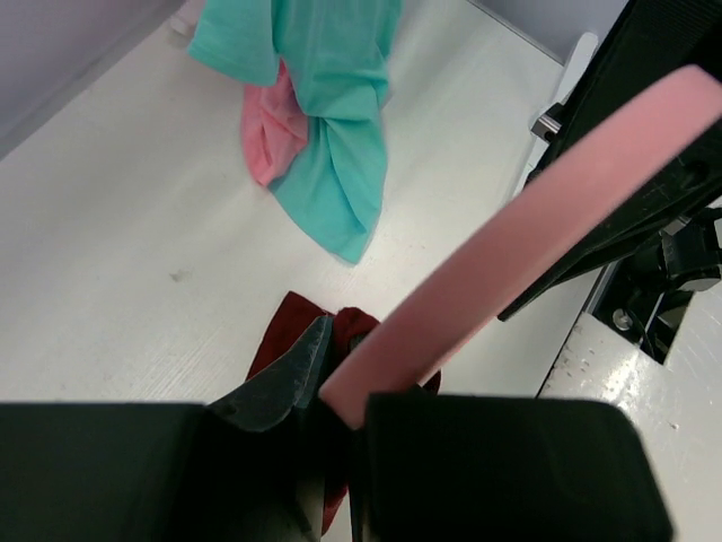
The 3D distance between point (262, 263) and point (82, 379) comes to 23 cm.
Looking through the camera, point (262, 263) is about 54 cm away.
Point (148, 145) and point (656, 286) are 69 cm apart.
